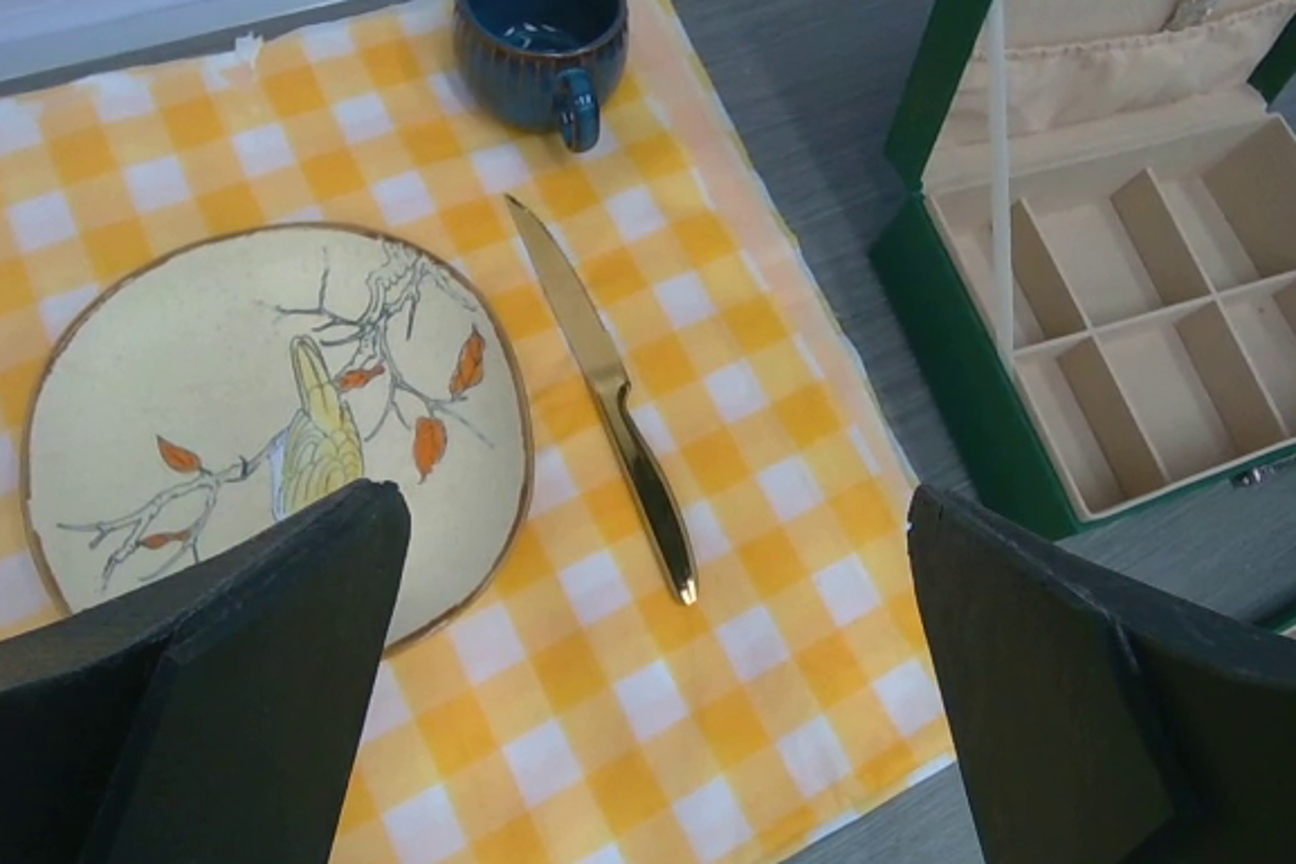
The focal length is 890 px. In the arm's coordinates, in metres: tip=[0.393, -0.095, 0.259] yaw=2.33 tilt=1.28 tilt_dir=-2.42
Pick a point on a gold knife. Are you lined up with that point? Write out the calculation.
Gold knife: pixel (607, 396)
Spot straight below the gripper: (579, 662)
Gap right in the picture ≈ 0.008 m
Gap up in the picture ≈ 0.119 m
Picture right, in the arm's axes = (cos(yaw), sin(yaw)) = (cos(2.33), sin(2.33)) = (-0.688, 0.725)
Picture up, in the arm's axes = (-sin(yaw), cos(yaw)) = (-0.725, -0.688)
Move = gap right × picture right + gap up × picture up = 0.008 × (-0.688, 0.725) + 0.119 × (-0.725, -0.688) = (-0.092, -0.076) m
Goal = tip + move = (0.393, -0.095) + (-0.092, -0.076) = (0.301, -0.171) m
Length of the move = √((-0.092)² + (-0.076)²) = 0.119 m
Lined up (within 0.02 m)? 0.119 ≥ 0.02, so no
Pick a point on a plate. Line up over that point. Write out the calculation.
Plate: pixel (225, 396)
Spot straight below the gripper: (579, 662)
Gap right in the picture ≈ -0.154 m
Gap up in the picture ≈ 0.105 m
Picture right, in the arm's axes = (cos(yaw), sin(yaw)) = (cos(2.33), sin(2.33)) = (-0.688, 0.725)
Picture up, in the arm's axes = (-sin(yaw), cos(yaw)) = (-0.725, -0.688)
Move = gap right × picture right + gap up × picture up = -0.154 × (-0.688, 0.725) + 0.105 × (-0.725, -0.688) = (0.030, -0.184) m
Goal = tip + move = (0.393, -0.095) + (0.030, -0.184) = (0.423, -0.279) m
Length of the move = √(0.030² + (-0.184)²) = 0.186 m
Already lined up (within 0.02 m)? 0.186 ≥ 0.02, so no
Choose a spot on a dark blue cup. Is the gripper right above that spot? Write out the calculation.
Dark blue cup: pixel (540, 12)
Spot straight below the gripper: (579, 662)
Gap right in the picture ≈ -0.034 m
Gap up in the picture ≈ 0.317 m
Picture right, in the arm's axes = (cos(yaw), sin(yaw)) = (cos(2.33), sin(2.33)) = (-0.688, 0.725)
Picture up, in the arm's axes = (-sin(yaw), cos(yaw)) = (-0.725, -0.688)
Move = gap right × picture right + gap up × picture up = -0.034 × (-0.688, 0.725) + 0.317 × (-0.725, -0.688) = (-0.206, -0.243) m
Goal = tip + move = (0.393, -0.095) + (-0.206, -0.243) = (0.187, -0.338) m
Length of the move = √((-0.206)² + (-0.243)²) = 0.319 m
Lined up (within 0.02 m)? 0.319 ≥ 0.02, so no
